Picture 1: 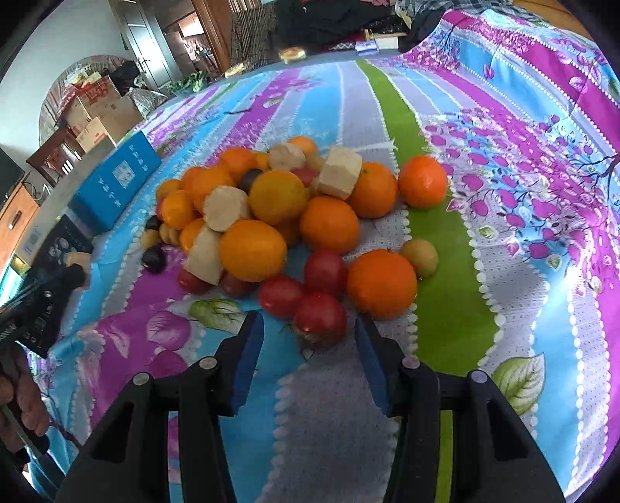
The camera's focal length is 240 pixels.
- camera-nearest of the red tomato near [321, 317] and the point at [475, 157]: The red tomato near [321, 317].
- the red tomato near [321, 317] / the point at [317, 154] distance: 183 mm.
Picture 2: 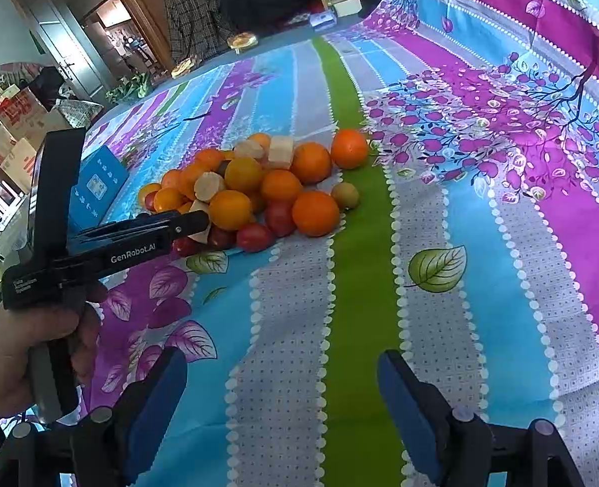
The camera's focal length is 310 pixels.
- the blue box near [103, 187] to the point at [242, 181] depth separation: 171 mm.
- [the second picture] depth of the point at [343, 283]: 216 mm.
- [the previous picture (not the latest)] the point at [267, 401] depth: 111 mm.
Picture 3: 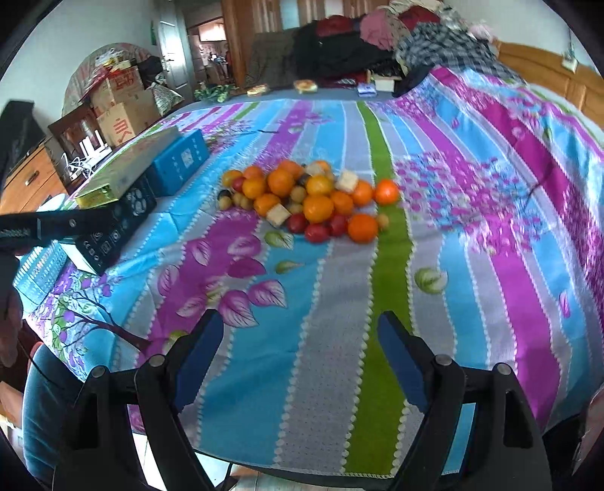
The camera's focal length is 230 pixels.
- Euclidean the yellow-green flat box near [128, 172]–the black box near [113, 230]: 98 mm.
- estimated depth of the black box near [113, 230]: 282 mm.
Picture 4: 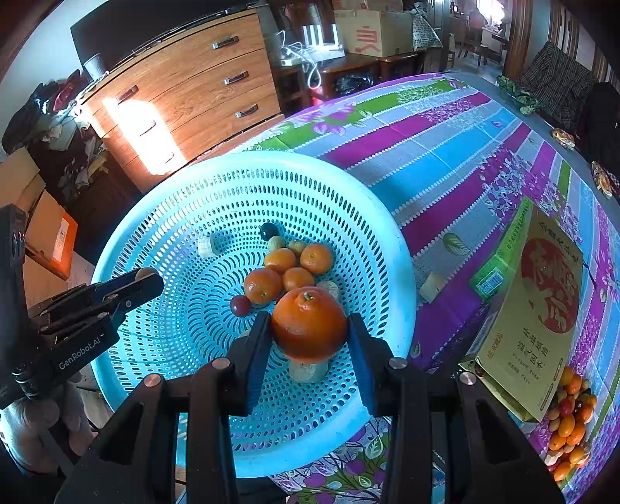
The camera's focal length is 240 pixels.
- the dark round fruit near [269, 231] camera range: 326 mm.
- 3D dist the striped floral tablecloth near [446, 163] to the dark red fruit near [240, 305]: 441 mm.
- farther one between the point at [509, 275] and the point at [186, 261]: The point at [186, 261].
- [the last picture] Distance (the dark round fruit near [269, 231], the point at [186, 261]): 135 mm.
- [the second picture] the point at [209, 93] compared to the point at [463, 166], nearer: The point at [463, 166].
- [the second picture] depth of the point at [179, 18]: 1458 mm.
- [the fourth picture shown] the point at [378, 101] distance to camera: 501 mm.
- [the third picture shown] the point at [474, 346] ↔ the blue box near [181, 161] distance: 568 mm.
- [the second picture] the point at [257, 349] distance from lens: 196 mm.
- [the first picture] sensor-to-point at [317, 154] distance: 234 mm.
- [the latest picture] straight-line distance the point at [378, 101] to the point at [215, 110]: 693 mm.
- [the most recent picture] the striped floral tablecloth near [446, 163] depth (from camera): 386 mm.
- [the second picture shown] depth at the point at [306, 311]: 210 mm.
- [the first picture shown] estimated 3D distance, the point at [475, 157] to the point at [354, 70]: 477 mm.
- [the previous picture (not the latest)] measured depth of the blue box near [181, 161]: 414 mm.
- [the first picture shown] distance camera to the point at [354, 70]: 470 mm.
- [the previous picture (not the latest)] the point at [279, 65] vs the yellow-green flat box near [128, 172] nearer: The yellow-green flat box near [128, 172].
